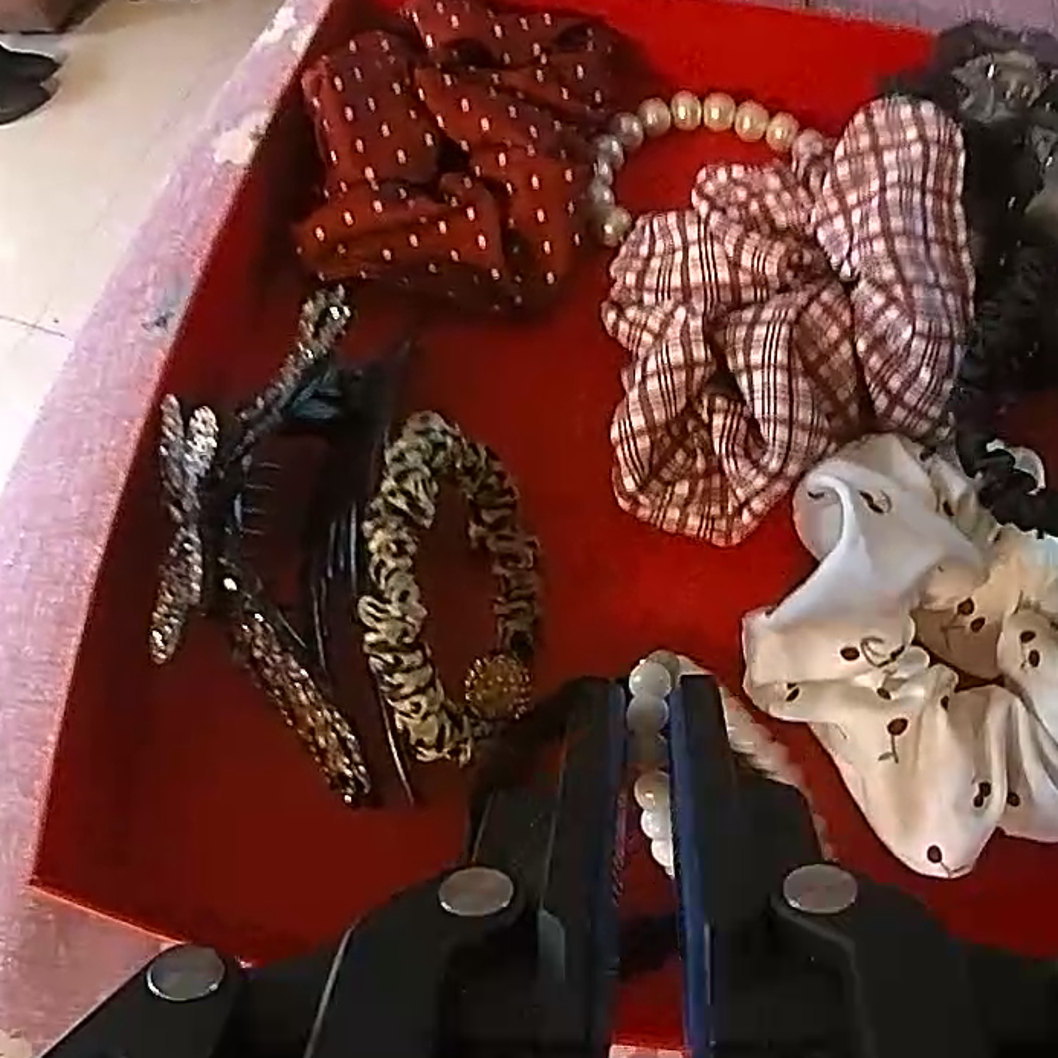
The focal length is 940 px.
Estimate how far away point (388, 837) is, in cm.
17.0
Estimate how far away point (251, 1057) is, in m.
0.064
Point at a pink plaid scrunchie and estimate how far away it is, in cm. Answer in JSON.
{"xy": [794, 313], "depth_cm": 17.6}
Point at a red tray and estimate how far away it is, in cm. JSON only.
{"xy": [193, 823], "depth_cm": 16.8}
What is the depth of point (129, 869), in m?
0.156
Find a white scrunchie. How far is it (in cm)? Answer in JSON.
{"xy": [922, 596], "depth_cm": 16.2}
